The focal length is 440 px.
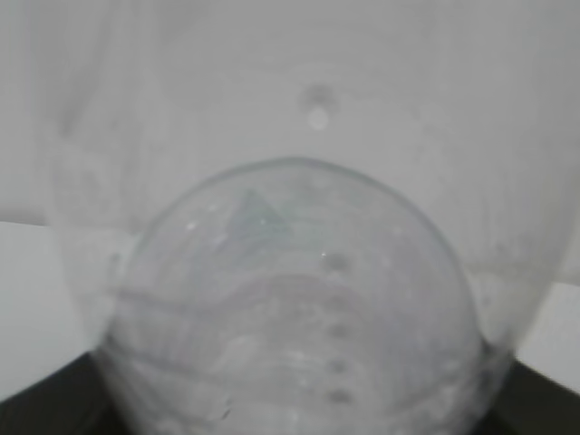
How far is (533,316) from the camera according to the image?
41.2cm

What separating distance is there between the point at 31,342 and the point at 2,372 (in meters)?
0.03

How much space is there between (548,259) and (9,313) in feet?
1.68

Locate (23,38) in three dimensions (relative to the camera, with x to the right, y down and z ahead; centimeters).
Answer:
(-25.2, -15.3, 42.0)

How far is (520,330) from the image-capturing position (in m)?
0.40

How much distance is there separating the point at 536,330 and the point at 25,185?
1.802 feet

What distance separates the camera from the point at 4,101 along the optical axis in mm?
462

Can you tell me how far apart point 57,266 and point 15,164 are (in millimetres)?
137

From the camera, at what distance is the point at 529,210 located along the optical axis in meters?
0.44

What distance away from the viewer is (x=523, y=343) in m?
0.38

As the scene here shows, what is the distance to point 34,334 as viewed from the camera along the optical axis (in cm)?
37.5

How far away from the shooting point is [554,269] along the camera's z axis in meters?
0.46

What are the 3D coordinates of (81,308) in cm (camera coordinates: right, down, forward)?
(-18.8, 9.6, 40.0)

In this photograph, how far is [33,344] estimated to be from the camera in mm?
365

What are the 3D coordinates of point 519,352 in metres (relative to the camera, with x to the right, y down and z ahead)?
(0.191, 0.127, 0.375)

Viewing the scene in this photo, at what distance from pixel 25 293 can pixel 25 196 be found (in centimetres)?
14.9

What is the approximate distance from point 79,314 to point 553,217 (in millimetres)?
455

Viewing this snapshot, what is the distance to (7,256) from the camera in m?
0.47
